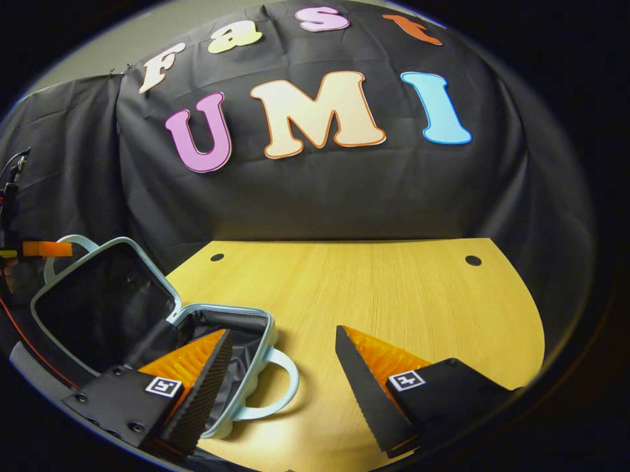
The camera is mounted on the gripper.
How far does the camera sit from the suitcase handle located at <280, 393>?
24.8 cm.
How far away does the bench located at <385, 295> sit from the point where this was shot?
45.7 cm.
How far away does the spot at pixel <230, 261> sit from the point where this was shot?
66.4 cm.
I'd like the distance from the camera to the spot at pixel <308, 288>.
50.6 cm.
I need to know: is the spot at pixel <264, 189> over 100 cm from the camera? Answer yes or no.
No.
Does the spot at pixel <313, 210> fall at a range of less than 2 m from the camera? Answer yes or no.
Yes.
